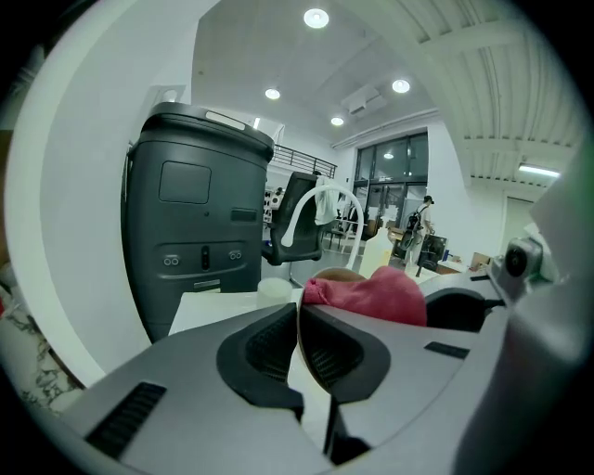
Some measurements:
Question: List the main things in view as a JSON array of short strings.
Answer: ["gripper jaws", "large dark grey case", "red cloth", "white table", "office chair", "white curved lamp-like arm", "ceiling lights", "windows", "person in the background"]

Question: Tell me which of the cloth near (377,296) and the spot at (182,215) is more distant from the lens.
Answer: The spot at (182,215)

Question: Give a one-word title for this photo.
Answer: Workspace

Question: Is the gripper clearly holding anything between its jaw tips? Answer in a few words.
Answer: No, nothing clearly held

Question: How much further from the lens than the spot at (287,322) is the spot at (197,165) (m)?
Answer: 0.277 m

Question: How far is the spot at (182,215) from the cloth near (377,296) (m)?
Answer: 0.522 m

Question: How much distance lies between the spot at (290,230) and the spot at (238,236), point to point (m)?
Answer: 0.283 m

